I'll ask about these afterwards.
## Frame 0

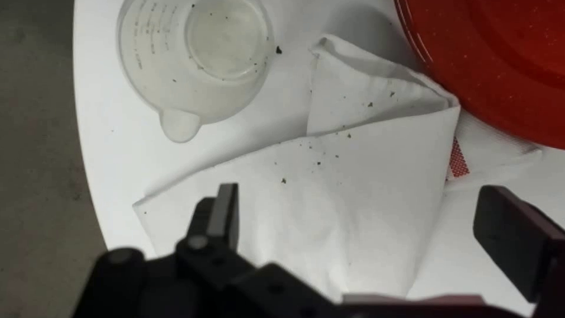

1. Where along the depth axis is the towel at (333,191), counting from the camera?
0.330m
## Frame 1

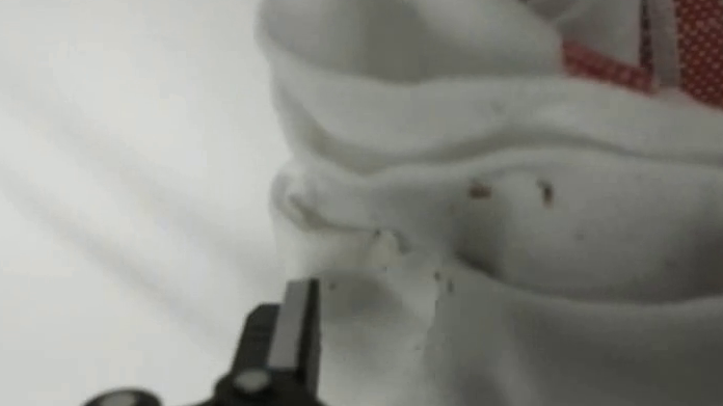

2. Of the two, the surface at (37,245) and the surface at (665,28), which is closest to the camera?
the surface at (665,28)
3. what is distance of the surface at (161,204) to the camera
0.195m
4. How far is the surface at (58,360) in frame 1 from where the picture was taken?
0.214m
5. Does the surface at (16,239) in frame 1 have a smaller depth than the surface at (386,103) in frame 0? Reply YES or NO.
YES
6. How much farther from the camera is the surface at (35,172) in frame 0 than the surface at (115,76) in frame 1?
1.077m
